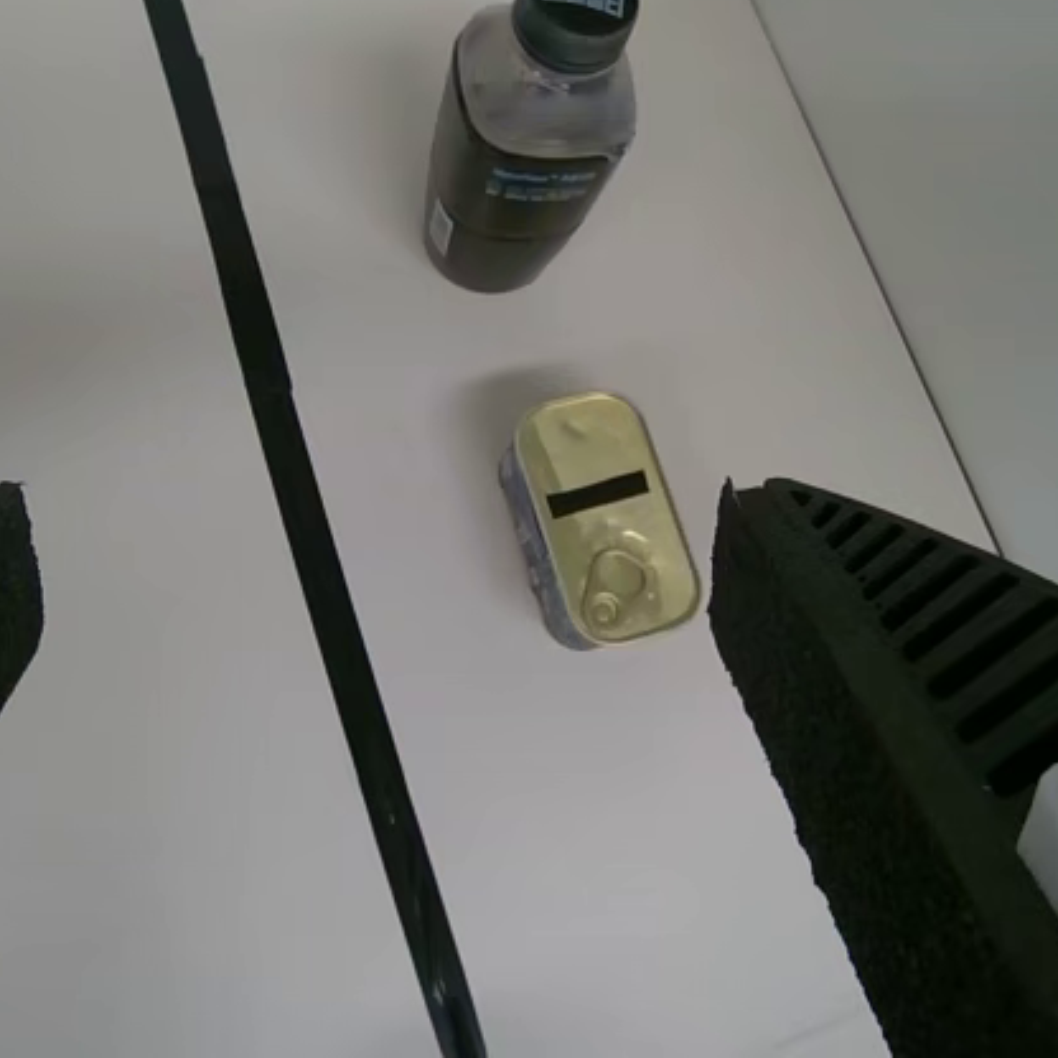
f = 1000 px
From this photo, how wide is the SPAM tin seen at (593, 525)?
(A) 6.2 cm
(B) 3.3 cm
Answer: A
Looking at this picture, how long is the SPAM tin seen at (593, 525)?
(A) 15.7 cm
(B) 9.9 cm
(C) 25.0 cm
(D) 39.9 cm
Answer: B
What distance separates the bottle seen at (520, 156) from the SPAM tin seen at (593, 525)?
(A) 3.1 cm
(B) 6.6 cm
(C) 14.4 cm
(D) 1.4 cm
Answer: C
